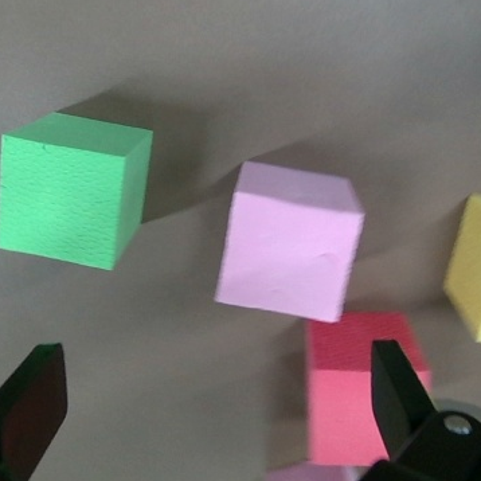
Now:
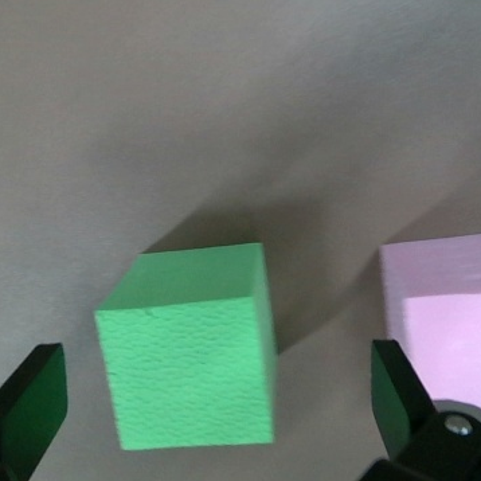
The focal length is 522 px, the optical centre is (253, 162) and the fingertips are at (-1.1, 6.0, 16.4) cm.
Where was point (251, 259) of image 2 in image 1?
[139, 138]
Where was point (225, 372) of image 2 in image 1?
[89, 208]
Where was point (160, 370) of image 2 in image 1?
[41, 193]
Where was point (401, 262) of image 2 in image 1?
[252, 173]
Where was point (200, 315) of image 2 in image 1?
[82, 160]
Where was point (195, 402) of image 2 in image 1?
[61, 225]
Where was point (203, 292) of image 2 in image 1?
[90, 146]
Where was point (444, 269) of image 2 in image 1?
[278, 184]
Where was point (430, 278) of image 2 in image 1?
[265, 187]
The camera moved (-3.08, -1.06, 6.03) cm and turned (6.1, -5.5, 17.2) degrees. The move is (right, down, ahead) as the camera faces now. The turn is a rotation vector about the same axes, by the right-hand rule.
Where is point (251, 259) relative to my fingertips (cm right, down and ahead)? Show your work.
In image 1: (139, 138)
Lens distortion: small
With the camera's turn undone = (139, 138) rotated by (-6.1, 5.5, -17.2) degrees = (196, 220)
Shift in x = 196 − 251 = -55 px
Pixels from centre = 196 − 253 = -57 px
Depth = (focal length × move right − pixels from centre × move ahead) / shift = (522 × (-3.08) − (-57) × 6.03) / (-55) = (-1607.76 − (-343.71)) / (-55) = -1264.05 / (-55) = 23.0 cm
Right of the camera = (x − centre x) × depth / focal length = (251 − 253) × 23.0 / 522 = -0.1 cm
Down from the camera = (y − centre y) × depth / focal length = (259 − 162) × 23.0 / 522 = 4.3 cm
Offset = (right, down, depth) − fingertips = (-0.1, 4.3, 23.0) − (-1.1, 6.0, 16.4) = (1.0, -1.7, 6.6) cm
Between the fingers? no
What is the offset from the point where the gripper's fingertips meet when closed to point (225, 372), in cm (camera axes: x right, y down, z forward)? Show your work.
In image 1: (89, 208)
Lens distortion: small
With the camera's turn undone = (89, 208) rotated by (-6.1, 5.5, -17.2) degrees = (168, 301)
Shift in y = 301 − 372 = -71 px
Pixels from centre = 301 − 162 = 139 px
Depth = (focal length × move down − pixels from centre × move ahead) / shift = (522 × (-1.06) − 139 × 6.03) / (-71) = (-553.32 − 838.17) / (-71) = -1391.49 / (-71) = 19.6 cm
Right of the camera = (x − centre x) × depth / focal length = (225 − 253) × 19.6 / 522 = -1.1 cm
Down from the camera = (y − centre y) × depth / focal length = (372 − 162) × 19.6 / 522 = 7.9 cm
Offset = (right, down, depth) − fingertips = (-1.1, 7.9, 19.6) − (-1.1, 6.0, 16.4) = (0.0, 1.9, 3.2) cm
Between the fingers? no
